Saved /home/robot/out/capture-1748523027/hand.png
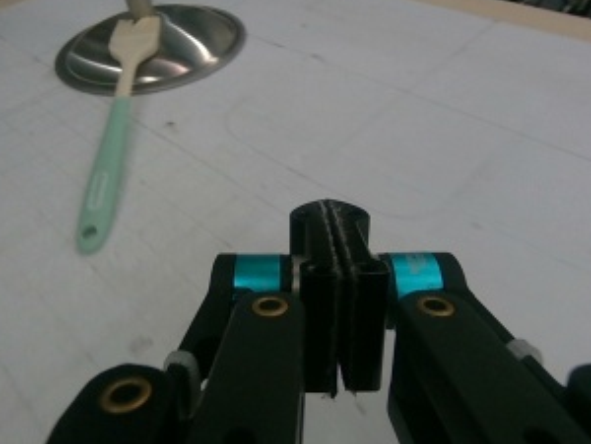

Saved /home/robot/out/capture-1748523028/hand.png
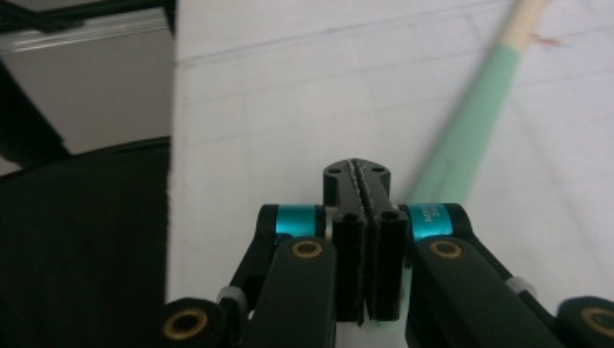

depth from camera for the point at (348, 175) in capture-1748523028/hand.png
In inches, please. 3.6
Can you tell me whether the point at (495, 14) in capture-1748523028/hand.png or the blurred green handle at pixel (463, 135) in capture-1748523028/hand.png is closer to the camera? blurred green handle at pixel (463, 135) in capture-1748523028/hand.png
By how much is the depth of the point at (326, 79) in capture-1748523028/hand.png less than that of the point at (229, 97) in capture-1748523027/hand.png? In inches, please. 5.4
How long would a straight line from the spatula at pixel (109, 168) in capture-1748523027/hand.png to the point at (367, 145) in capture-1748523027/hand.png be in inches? 5.5
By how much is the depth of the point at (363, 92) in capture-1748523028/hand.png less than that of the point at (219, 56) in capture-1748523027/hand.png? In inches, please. 6.8
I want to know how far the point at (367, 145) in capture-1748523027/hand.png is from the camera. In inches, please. 9.3
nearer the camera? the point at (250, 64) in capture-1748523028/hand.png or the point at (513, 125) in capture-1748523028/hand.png point at (513, 125) in capture-1748523028/hand.png
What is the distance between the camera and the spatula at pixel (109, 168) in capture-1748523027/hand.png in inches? 8.9
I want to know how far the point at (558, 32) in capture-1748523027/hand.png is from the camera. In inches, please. 12.4
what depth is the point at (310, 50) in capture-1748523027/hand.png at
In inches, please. 12.4
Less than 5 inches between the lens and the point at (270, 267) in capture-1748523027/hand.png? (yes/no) yes
